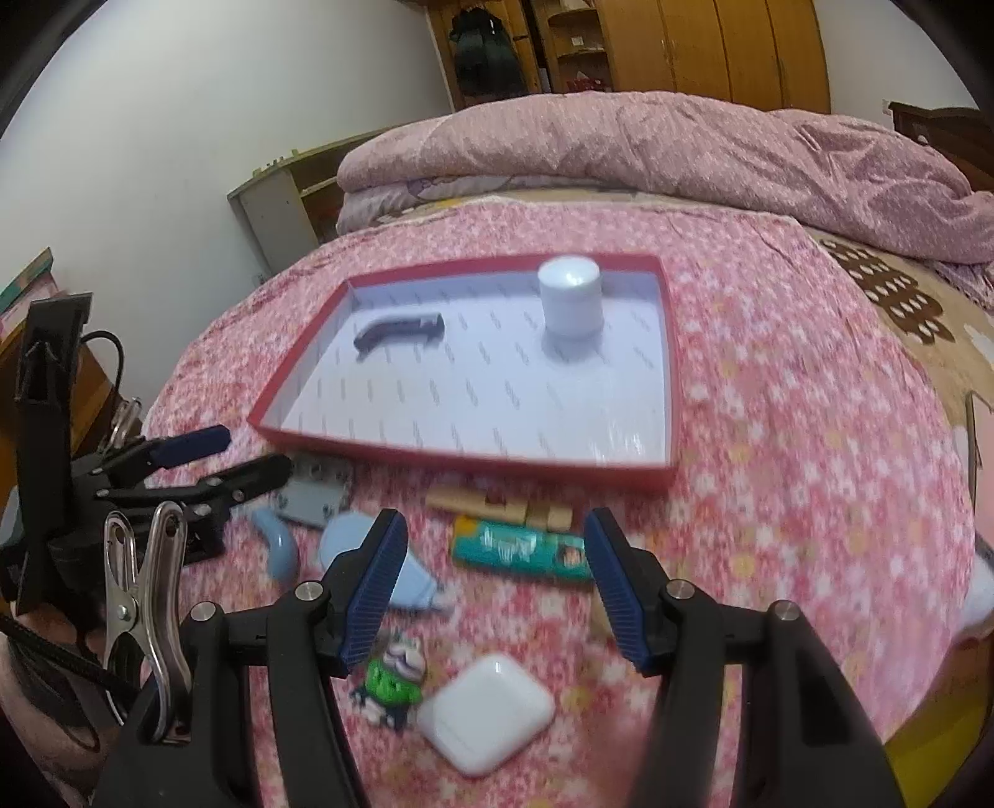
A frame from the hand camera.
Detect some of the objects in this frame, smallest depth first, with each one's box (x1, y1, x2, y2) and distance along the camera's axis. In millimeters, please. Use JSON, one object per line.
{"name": "white rounded square case", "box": [416, 654, 555, 777], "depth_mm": 123}
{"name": "green cartoon figurine", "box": [350, 635, 426, 732], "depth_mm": 138}
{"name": "light blue plastic object", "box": [318, 512, 445, 610], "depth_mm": 168}
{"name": "wooden clothespin", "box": [426, 485, 572, 532], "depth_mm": 183}
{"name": "light blue plastic object", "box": [251, 507, 299, 585], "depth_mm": 189}
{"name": "white cylindrical container", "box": [538, 255, 604, 339], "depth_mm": 220}
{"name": "red and white box", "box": [248, 254, 681, 491], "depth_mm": 240}

